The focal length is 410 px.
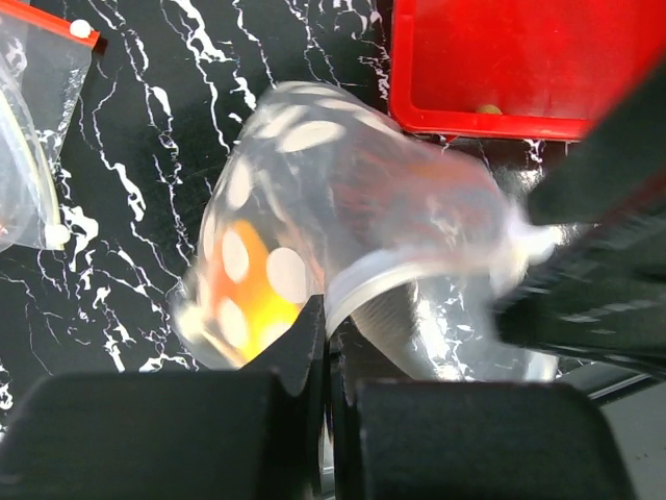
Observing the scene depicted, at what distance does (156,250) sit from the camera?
0.35m

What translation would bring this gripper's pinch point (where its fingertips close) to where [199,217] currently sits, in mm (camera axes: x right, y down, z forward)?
(-116, -51, 204)

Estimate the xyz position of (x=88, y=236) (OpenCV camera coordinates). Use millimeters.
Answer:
(-215, -15, 352)

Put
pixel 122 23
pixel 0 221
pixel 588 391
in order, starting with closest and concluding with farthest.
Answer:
pixel 0 221 < pixel 122 23 < pixel 588 391

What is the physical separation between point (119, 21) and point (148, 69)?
1.80 inches

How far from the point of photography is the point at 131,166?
1.142ft

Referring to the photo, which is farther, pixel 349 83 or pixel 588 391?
pixel 588 391

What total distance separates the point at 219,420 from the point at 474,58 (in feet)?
1.26

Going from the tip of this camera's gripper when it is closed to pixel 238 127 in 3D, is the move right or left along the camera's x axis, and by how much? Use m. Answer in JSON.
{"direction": "left", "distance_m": 0.080}

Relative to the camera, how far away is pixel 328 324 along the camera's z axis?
0.12m

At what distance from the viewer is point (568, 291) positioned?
0.285 feet

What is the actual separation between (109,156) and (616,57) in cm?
44.8

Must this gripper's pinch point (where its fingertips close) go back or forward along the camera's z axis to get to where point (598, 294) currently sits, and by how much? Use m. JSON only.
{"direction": "back", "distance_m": 0.066}

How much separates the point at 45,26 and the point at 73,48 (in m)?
0.03

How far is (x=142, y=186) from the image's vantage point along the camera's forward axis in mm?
350

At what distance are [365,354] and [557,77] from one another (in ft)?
1.19

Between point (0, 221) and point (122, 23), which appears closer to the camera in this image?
point (0, 221)

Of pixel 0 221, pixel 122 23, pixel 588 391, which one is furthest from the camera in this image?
pixel 588 391

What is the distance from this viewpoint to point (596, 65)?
0.35 m

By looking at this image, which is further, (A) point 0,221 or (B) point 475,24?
(B) point 475,24

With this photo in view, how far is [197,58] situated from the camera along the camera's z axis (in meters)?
0.34

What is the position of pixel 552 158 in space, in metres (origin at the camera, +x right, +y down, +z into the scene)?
(0.193, -0.084, 0.358)

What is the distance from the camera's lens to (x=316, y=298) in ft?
0.47

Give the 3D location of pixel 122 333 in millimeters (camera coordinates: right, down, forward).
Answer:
(-189, 71, 359)

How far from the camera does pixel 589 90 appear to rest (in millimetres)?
351

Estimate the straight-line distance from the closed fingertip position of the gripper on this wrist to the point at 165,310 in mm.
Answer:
258

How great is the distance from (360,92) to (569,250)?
30.1cm
